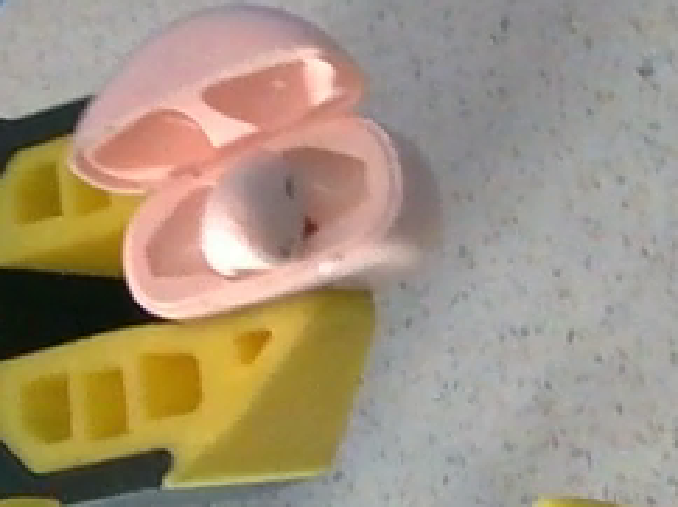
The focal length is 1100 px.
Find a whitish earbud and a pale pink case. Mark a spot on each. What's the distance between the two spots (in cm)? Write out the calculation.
Whitish earbud: at (253, 219), depth ≈ 14.7 cm
Pale pink case: at (239, 79), depth ≈ 15.5 cm
Difference across the image ≈ 1.9 cm
Depth difference = 15.5 - 14.7 = 0.8 cm
Distance = √(difference across the image² + depth difference²) = √(1.9² + 0.8²) = 2.1 cm
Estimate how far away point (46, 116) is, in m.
0.192
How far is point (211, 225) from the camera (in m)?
0.149
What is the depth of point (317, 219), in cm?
15.3
